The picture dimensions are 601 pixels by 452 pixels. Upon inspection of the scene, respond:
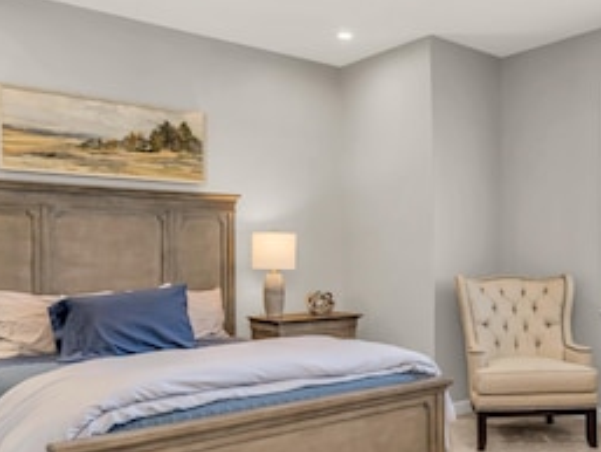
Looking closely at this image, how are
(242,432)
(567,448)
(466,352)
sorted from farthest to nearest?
(466,352), (567,448), (242,432)

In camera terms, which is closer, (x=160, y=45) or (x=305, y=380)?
(x=305, y=380)

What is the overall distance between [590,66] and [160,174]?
3201mm

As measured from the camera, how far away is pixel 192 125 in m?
5.27

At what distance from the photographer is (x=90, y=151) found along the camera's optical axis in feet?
16.1

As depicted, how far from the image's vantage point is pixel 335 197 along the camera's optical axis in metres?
5.95

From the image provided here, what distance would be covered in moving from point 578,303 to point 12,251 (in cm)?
383

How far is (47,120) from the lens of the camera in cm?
476

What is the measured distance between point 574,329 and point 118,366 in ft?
11.1

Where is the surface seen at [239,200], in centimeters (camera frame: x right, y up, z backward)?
(-43, 19, -547)

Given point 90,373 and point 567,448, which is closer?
point 90,373

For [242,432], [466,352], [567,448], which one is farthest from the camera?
[466,352]

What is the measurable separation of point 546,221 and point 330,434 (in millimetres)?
2907

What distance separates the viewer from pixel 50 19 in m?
4.81

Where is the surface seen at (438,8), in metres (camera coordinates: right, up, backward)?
(0.93, 1.44, -4.56)

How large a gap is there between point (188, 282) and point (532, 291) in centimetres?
249

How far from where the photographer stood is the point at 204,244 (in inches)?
207

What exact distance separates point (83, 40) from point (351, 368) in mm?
3036

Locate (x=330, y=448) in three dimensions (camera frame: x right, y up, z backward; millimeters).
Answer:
(147, -977, -3047)

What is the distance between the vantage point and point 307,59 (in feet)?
19.2

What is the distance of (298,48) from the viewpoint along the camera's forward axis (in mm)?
5559

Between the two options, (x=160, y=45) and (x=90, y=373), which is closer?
(x=90, y=373)

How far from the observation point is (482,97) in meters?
5.45
